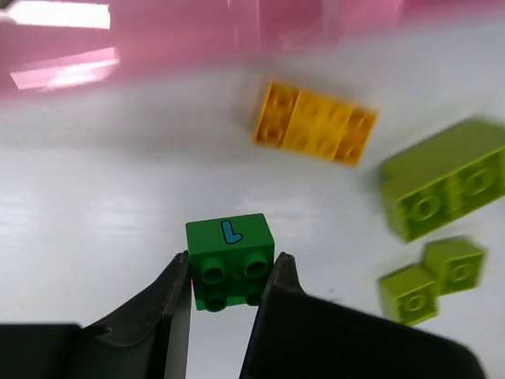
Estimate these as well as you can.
Suppose the robot is aiming for the dark green brick at <229, 248> but is positioned above the lime curved brick at <454, 260> by mistake. To fix this, should it move right or left?
[A] left
[B] right
-> [A]
In the camera's view, which way would the dark green brick at <229, 248> need to slide to line up with the lime curved brick at <454, 260>: right or left?
[A] left
[B] right
-> [B]
With depth measured from the camera, does `depth(the lime curved brick at <454, 260>) < depth(the dark green brick at <229, 248>)` hold?
[A] no
[B] yes
-> [A]
